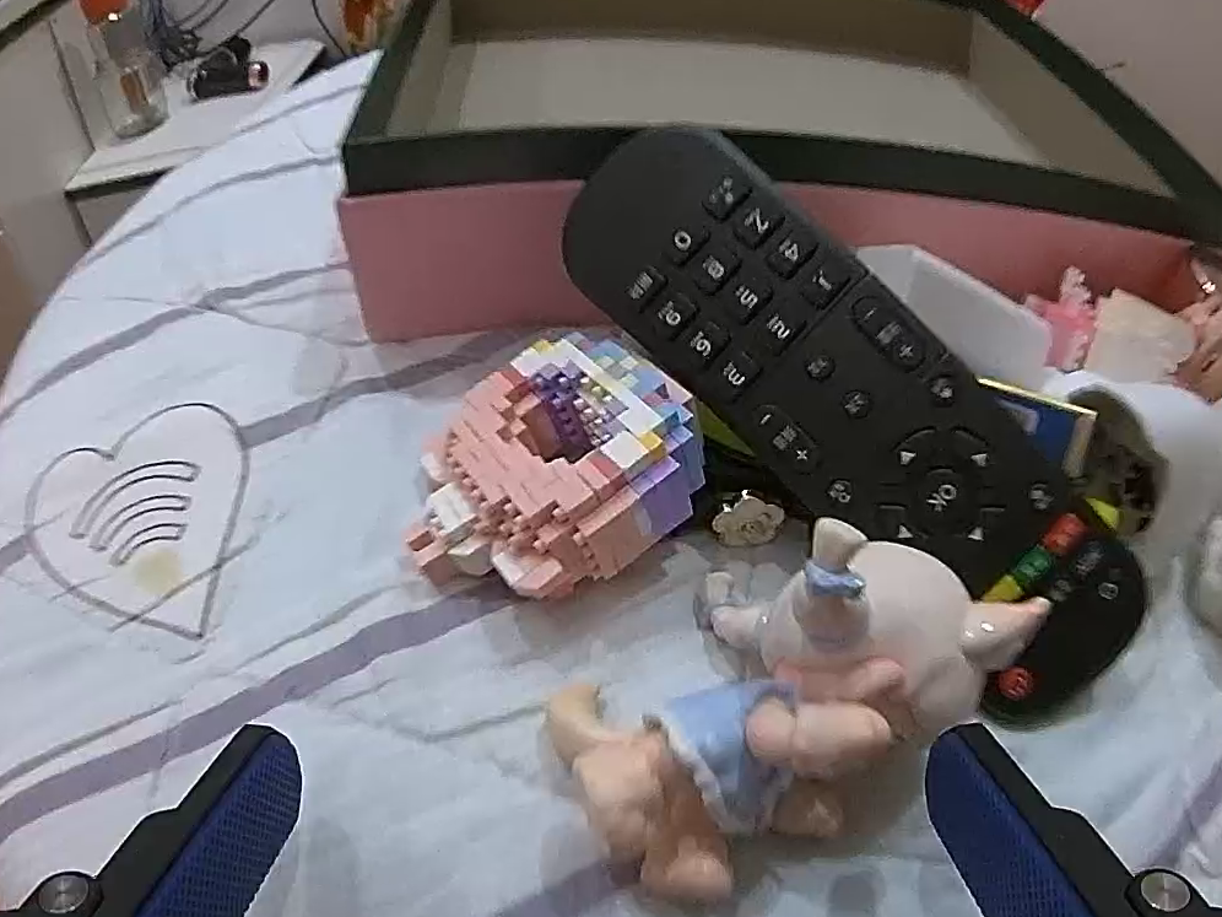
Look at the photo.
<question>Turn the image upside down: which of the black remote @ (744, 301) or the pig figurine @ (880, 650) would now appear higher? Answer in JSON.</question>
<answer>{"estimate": "the pig figurine"}</answer>
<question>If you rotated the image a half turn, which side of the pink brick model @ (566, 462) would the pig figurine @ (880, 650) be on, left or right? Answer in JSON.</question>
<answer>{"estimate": "left"}</answer>
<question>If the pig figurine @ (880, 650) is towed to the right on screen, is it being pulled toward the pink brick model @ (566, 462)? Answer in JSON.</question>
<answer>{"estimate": "no"}</answer>
